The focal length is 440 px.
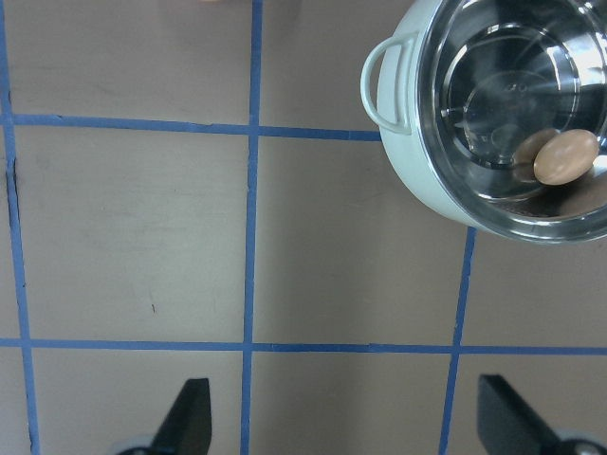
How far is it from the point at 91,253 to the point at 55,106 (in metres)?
0.150

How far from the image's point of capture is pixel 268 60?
16.92 inches

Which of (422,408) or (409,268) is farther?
(422,408)

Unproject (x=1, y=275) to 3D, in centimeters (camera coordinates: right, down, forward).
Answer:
(-32.0, 5.1, 45.7)

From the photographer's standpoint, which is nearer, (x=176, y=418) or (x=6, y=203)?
(x=176, y=418)

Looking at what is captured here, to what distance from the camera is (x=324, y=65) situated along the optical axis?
43.4 centimetres

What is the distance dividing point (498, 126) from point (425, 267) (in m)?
0.165

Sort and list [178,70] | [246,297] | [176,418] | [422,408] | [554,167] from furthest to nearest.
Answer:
[422,408], [246,297], [178,70], [554,167], [176,418]

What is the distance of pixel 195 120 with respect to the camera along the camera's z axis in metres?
0.437

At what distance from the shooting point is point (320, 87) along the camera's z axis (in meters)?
0.438

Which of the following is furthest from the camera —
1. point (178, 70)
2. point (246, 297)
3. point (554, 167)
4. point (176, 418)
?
point (246, 297)

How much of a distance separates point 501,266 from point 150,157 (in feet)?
1.294

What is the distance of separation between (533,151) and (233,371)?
0.388 m

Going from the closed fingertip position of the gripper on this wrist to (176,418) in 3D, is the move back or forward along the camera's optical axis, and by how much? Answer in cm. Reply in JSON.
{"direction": "back", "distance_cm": 4.1}

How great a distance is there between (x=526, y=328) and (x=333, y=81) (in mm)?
355

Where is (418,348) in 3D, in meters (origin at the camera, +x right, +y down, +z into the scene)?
(0.128, 0.140, 0.504)

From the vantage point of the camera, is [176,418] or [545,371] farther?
[545,371]

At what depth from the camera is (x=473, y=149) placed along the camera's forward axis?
0.414 m

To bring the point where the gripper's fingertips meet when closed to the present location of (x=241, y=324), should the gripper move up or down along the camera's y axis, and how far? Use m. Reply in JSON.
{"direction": "down", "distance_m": 0.050}

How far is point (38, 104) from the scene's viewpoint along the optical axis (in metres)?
0.425

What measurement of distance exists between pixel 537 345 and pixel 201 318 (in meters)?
0.389

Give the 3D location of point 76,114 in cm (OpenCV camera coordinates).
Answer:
(-22.7, -11.0, 42.9)

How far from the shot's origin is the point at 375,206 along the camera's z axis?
46.7cm

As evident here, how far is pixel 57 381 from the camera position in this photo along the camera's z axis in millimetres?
486

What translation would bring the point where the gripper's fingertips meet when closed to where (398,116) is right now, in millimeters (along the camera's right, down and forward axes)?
(60, -146, 185)

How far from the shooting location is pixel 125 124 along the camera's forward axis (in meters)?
0.434

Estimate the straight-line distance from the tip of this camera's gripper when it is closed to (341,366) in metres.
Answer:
0.358
